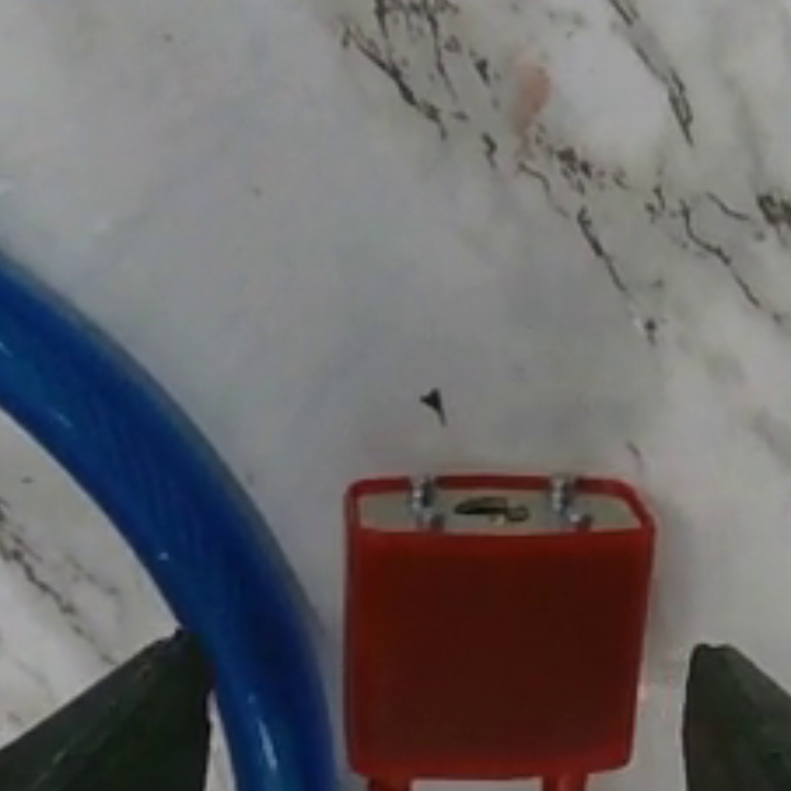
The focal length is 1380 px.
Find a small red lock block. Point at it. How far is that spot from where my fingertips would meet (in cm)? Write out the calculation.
Where the fingertips would meet: pixel (447, 683), depth ≈ 14.9 cm
Small red lock block: pixel (502, 589), depth ≈ 14.6 cm
Ahead = object depth - fingertip depth = 14.6 - 14.9 = -0.3 cm
Right of the fingertips ≈ 0.6 cm
Down from the fingertips ≈ -1.0 cm
Straight-line distance = √(ahead² + right² + down²) = √((-0.3)² + 0.6² + (-1.0)²) = 1.2 cm
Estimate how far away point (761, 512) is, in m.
0.163
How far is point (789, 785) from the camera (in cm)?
10.2
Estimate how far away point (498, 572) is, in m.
0.145
